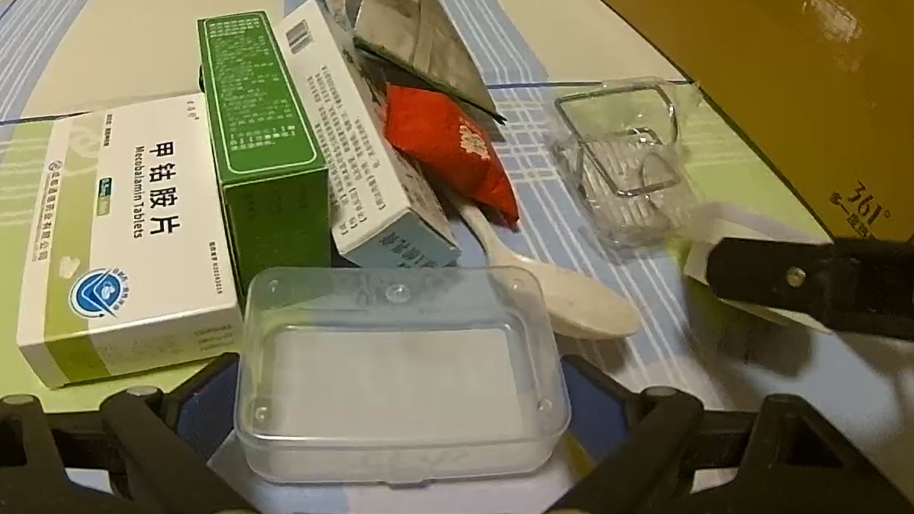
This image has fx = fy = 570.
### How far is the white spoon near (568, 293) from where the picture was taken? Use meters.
0.182

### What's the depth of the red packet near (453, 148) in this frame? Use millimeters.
201

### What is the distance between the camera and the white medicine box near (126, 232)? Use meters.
0.172

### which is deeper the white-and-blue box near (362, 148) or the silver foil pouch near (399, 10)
silver foil pouch

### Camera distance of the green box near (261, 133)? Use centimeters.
16.4

